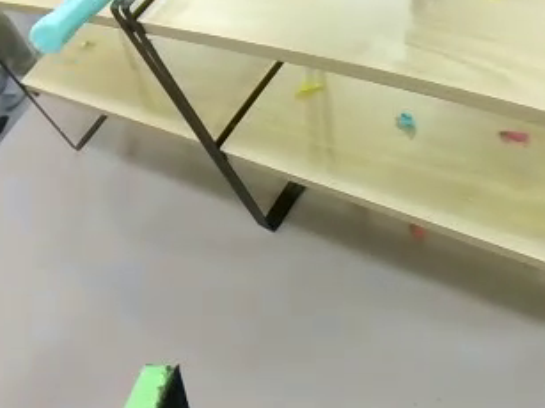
The spot at (174, 398) sits 13 centimetres from the camera.
Given the spot at (293, 245) and the shelves @ (487, 7), the farther one from the lens is the spot at (293, 245).
Looking through the camera, the spot at (325, 133) is about 63 centimetres away.
The shelves @ (487, 7) lies at a distance from the spot at (174, 398) of about 36 centimetres.
The spot at (341, 93) has a depth from the camera of 66 centimetres.
The spot at (263, 235) and the spot at (325, 133) sit about 20 centimetres from each other.
Measured point to point, the spot at (112, 197) and the spot at (293, 245) are 31 centimetres apart.
Depth comparison of the spot at (112, 197) and the spot at (263, 235): the farther is the spot at (112, 197).
